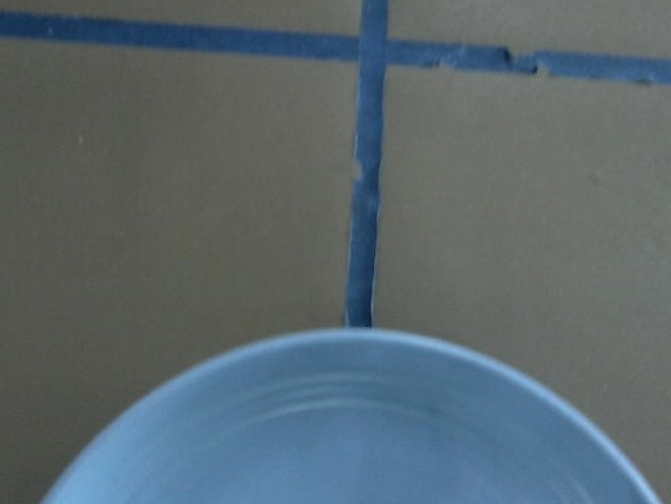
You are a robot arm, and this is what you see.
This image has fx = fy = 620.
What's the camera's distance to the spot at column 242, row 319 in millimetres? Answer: 205
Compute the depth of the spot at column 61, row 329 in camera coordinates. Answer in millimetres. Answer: 200
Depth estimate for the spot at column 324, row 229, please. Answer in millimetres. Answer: 213
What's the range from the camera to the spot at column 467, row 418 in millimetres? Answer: 199
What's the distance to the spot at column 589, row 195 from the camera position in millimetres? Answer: 221
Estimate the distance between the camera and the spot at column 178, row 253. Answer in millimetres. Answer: 208
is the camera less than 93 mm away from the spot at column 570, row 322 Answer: nope
